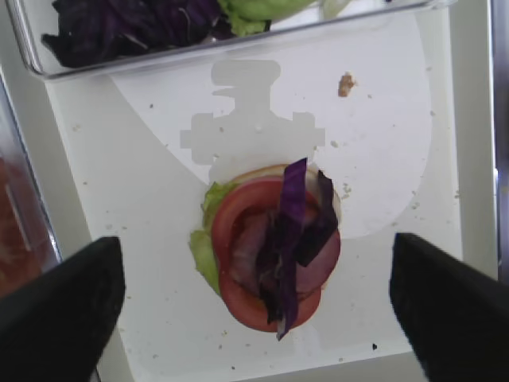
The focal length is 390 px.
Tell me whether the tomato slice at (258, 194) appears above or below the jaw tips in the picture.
above

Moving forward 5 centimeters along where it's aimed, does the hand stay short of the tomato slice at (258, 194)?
yes

